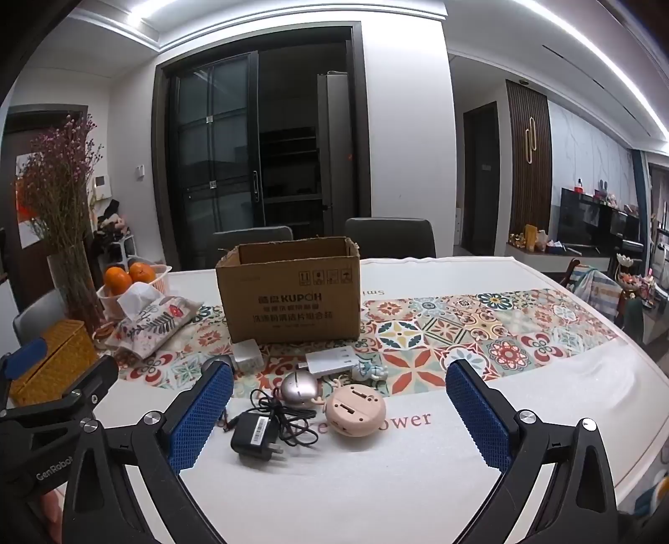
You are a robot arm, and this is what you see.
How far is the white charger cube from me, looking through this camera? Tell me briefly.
Maybe 38.2 cm.

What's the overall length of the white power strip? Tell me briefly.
Roughly 7.8 cm at its longest.

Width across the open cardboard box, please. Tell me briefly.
Looks like 22.9 cm.

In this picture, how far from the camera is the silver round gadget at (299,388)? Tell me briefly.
30.7 cm.

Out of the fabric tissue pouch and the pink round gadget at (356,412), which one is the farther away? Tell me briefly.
The fabric tissue pouch lies farther out.

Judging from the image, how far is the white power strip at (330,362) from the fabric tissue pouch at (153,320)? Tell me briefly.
I get 36.4 cm.

